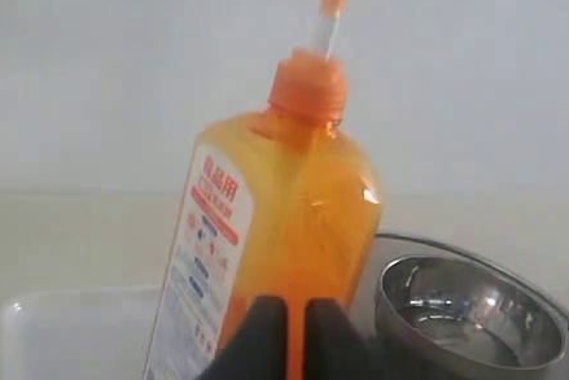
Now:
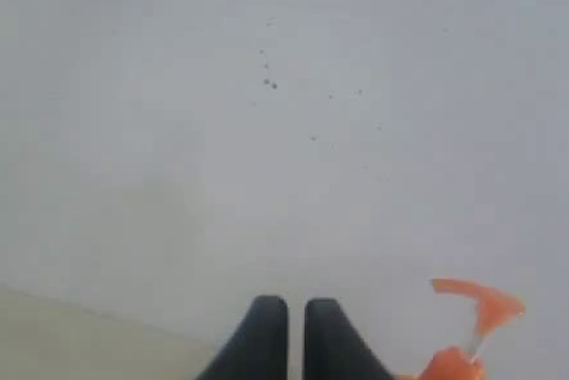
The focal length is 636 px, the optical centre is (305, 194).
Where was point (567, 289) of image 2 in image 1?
[407, 34]
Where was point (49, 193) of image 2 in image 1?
out of view
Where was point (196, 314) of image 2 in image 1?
out of view
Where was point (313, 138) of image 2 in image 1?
out of view
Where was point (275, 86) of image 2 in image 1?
out of view
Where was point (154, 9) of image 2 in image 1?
out of view
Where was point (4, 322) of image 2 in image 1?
out of view
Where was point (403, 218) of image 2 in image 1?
out of view
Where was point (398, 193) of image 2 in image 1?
out of view
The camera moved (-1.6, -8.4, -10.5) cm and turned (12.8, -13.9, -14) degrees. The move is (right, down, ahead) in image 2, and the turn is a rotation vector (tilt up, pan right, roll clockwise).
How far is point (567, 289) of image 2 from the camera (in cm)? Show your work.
Same point in image 1: (407, 34)
Lens distortion: small
With the camera's turn undone = (407, 34) rotated by (-12.8, 13.9, 14) degrees = (590, 222)
Disparity in y = 222 - 289 = -67 px
Pixels from centre = 222 - 194 = 28 px
Depth = (focal length * move down - pixels from centre * move ahead) / disparity = (636 * (-8.4) - 28 * (-10.5)) / (-67) = (-5342.4 - (-294)) / (-67) = -5048.4 / (-67) = 75.3 cm
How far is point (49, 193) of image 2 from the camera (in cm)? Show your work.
Same point in image 1: out of view, so can't triangulate
Depth: about 69.5 cm
